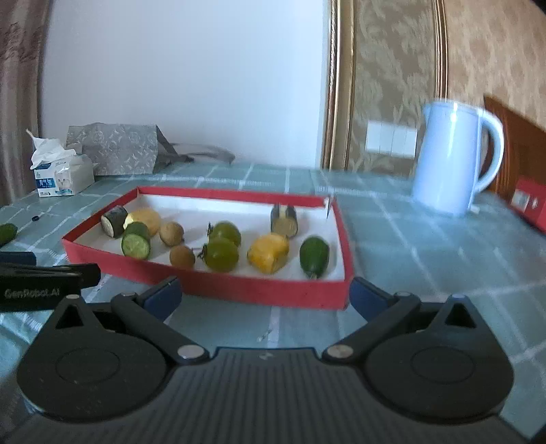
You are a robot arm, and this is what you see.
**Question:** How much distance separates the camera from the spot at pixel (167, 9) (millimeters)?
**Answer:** 631 millimeters

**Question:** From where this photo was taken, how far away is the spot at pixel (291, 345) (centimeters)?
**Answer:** 17.8 centimeters

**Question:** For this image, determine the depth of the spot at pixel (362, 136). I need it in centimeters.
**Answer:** 69.4 centimeters

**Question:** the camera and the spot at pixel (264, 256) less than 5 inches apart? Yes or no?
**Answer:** no

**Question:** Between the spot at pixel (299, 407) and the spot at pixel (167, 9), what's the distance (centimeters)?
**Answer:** 103.6 centimeters

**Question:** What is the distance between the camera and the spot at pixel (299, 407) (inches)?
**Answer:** 1.5 inches

